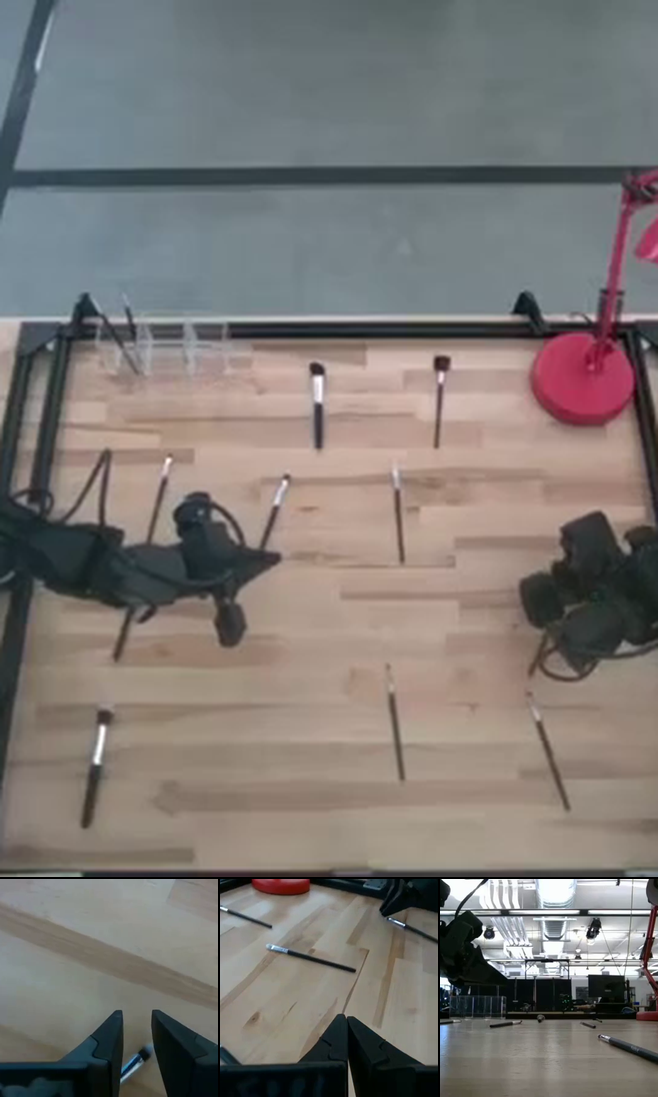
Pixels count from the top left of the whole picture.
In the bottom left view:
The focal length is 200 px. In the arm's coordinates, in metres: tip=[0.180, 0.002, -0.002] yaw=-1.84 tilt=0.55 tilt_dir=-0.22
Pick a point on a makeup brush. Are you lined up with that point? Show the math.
Makeup brush: at (134, 1061)
Spot straight below the gripper: (140, 1020)
Error right in the image ≈ -0.004 m
Error up in the image ≈ -0.024 m
Image right, in the arm's axes = (cos(yaw), sin(yaw)) = (cos(-1.84), sin(-1.84)) = (-0.266, -0.964)
Image up, in the arm's axes = (-sin(yaw), cos(yaw)) = (0.964, -0.266)
Move = error right × image right + error up × image up = -0.004 × (-0.266, -0.964) + (-0.024) × (0.964, -0.266) = (-0.022, 0.010) m
New position = tip + move = (0.180, 0.002) + (-0.022, 0.010) = (0.158, 0.012) m
Length of the move = √((-0.022)² + 0.010²) = 0.024 m
Lined up (within 0.02 m)? 0.024 ≥ 0.02, so no
